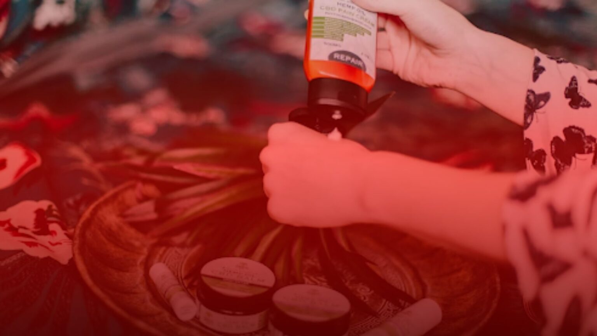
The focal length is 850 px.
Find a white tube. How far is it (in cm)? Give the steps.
Position in the image: (173, 292)
Endpoints: (153, 265), (192, 318)
Size in pixels = sqrt((192 - 153)**2 + (318 - 265)**2) = 66 px
Physical size ~ 5.8 cm
Depth = focal length * physical size / size in pixels = 850 * 5.8 / 66 = 74.7 cm
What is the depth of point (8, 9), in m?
1.039
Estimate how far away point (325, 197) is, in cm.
75.0
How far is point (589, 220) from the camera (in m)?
0.614
